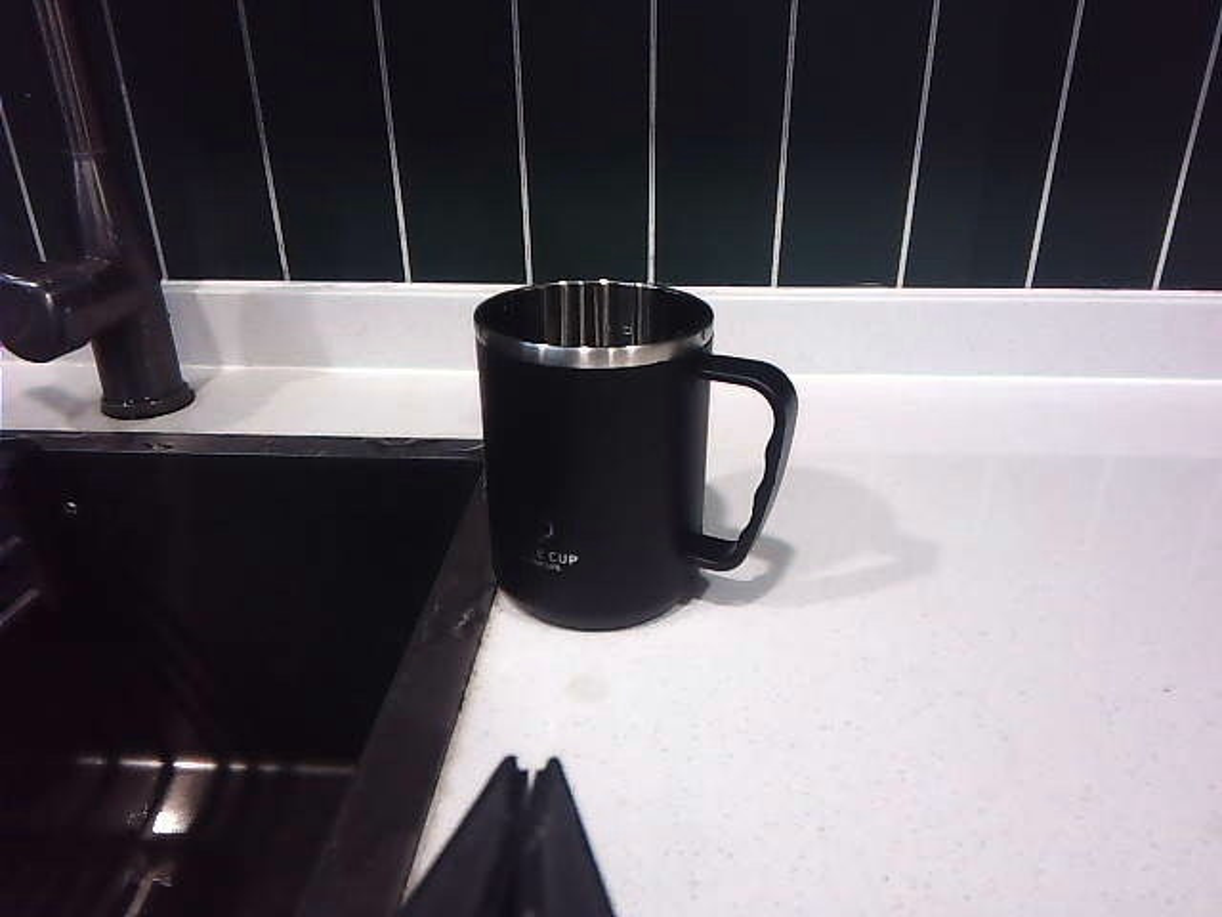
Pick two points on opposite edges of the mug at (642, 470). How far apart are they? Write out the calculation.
Actual size ≈ 13.0 cm
Endpoints: (630, 284), (653, 616)
Size in pixels = √((653 − 630)² + (616 − 284)²) = 333 px
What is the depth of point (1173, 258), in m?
0.526
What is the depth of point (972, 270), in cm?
53.4
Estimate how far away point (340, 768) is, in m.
0.517
